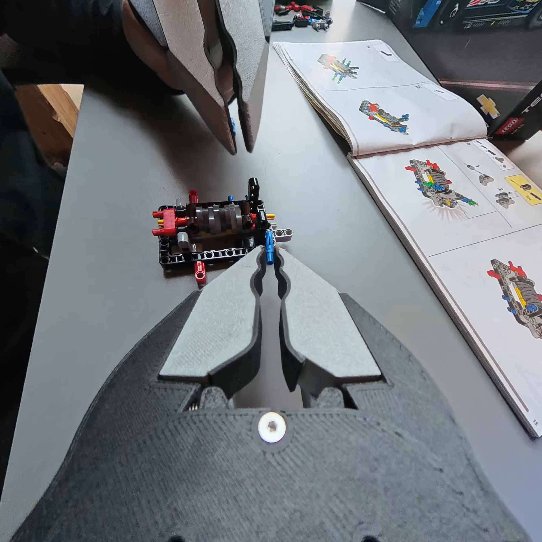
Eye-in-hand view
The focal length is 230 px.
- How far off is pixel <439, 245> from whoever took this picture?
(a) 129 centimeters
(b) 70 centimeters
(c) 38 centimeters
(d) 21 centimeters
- (d)
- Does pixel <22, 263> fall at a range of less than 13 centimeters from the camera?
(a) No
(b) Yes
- (a)
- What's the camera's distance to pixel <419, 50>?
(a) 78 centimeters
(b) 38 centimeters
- (b)
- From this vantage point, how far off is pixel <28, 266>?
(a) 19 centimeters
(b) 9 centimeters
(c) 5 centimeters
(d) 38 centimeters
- (a)
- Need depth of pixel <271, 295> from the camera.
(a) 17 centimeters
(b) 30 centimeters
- (a)
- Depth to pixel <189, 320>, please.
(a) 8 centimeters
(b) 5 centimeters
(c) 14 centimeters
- (a)
